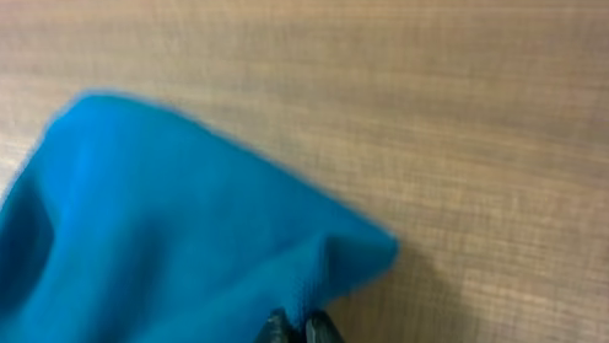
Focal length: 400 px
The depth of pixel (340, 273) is 13.0 cm.
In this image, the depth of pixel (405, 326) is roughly 12.4 cm.
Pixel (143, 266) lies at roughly 14.6 cm from the camera.
